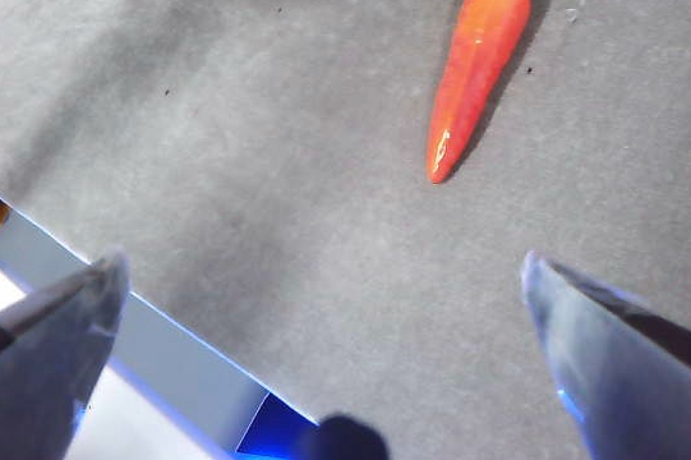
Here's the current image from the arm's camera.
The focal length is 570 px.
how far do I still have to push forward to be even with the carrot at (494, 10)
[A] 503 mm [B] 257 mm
[B]

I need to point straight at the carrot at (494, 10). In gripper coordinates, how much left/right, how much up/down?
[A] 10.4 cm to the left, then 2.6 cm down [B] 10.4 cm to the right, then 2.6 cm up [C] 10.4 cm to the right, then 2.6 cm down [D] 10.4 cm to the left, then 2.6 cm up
[B]

